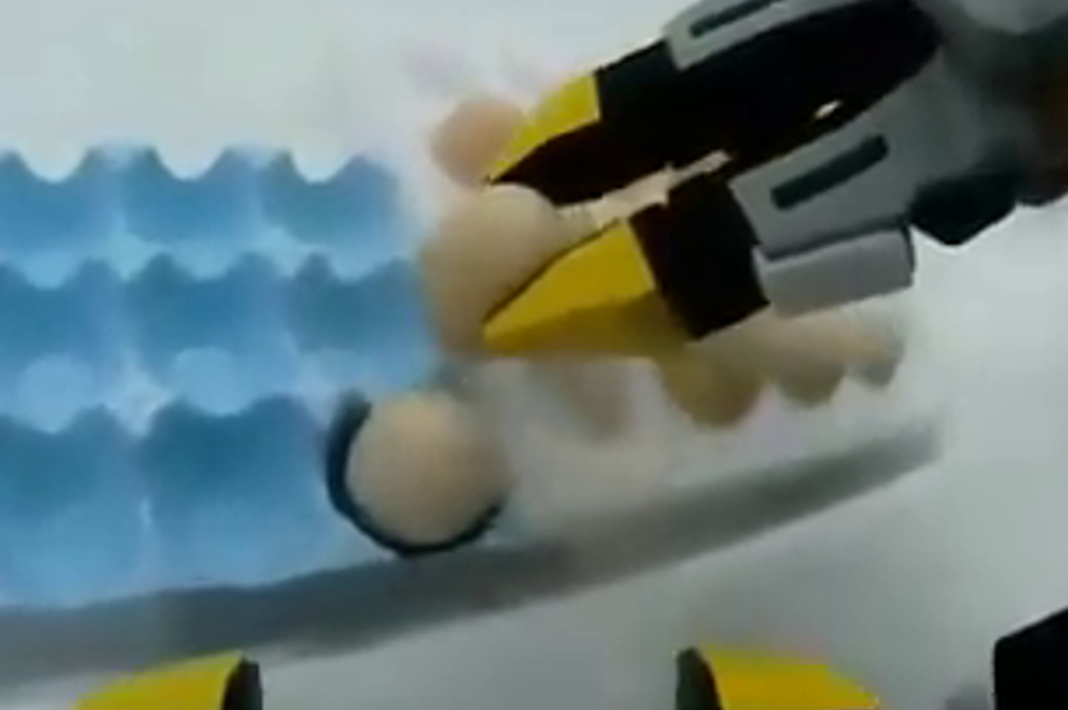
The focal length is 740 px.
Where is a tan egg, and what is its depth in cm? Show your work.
Position in the image: (428, 477)
Opposite edges: (368, 416), (477, 525)
Apparent size = sqrt((477 - 368)**2 + (525 - 416)**2) = 154 px
Real size ~ 4.0 cm
Depth = focal length * real size / apparent size = 740 * 4.0 / 154 = 19.2 cm
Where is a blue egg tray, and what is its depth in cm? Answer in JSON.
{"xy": [8, 386], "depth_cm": 17.4}
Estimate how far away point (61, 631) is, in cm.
16.7
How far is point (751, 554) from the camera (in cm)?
25.8
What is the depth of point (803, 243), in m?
0.13
